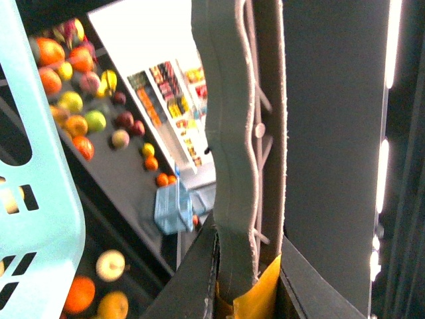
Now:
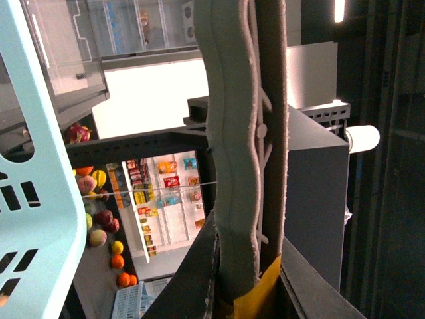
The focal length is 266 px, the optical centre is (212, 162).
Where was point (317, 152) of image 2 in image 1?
out of view
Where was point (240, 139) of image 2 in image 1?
moved
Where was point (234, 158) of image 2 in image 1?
moved
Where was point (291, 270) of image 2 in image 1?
on the gripper
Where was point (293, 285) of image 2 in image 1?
on the gripper
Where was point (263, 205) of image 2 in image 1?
on the gripper
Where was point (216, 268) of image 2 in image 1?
on the gripper
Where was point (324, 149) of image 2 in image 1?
out of view
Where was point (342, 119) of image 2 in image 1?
out of view
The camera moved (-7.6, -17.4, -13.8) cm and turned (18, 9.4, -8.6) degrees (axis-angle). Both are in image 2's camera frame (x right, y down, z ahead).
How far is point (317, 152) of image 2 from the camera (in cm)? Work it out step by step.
Same point in image 1: out of view, so can't triangulate
Depth ≈ 30.0 cm
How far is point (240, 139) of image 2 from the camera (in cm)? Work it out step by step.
Same point in image 1: it moved, so can't triangulate
Depth ≈ 6.2 cm
